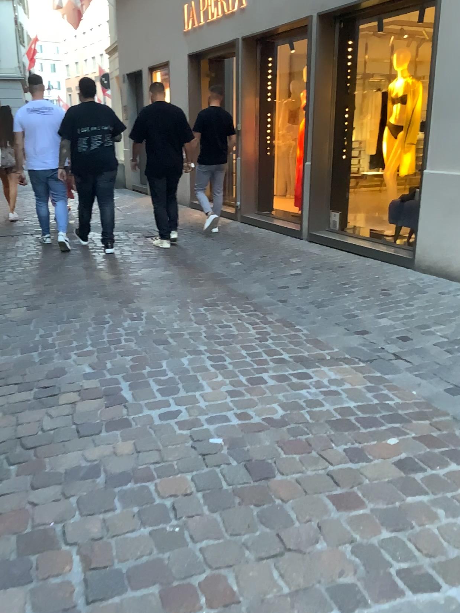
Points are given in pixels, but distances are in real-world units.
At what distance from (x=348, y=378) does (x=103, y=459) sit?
137 centimetres

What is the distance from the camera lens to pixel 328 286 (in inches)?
193

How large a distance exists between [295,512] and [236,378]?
44.4 inches

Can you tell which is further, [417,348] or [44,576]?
[417,348]

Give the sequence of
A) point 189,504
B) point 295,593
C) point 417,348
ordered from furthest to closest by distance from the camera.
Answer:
point 417,348 → point 189,504 → point 295,593

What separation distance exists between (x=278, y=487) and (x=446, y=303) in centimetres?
279

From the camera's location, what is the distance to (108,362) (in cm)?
322

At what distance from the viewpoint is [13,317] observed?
4102 mm

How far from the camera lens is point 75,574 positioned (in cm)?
166

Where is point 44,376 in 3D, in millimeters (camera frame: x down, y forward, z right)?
(363, 3062, -964)

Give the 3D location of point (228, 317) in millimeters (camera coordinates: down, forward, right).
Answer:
(77, 4062, -11)

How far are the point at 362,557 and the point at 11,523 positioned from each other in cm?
110

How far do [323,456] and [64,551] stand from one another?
1.00 m

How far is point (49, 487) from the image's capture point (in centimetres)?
207

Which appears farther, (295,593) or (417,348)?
(417,348)

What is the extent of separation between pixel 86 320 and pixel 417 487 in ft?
8.41

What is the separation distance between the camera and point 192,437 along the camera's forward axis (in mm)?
2393

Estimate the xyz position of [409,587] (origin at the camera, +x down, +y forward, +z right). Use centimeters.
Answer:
(77, 162, 49)

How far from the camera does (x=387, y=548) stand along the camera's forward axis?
1769 millimetres

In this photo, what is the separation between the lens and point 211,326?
12.7 feet

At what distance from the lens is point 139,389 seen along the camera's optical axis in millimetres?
2859

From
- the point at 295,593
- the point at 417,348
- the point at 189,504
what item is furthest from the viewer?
the point at 417,348
